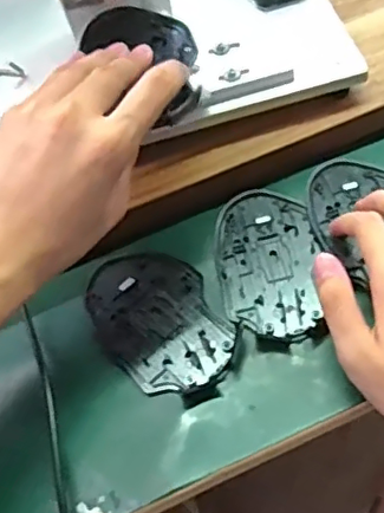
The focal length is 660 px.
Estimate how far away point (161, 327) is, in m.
0.42
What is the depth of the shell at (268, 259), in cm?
44.3
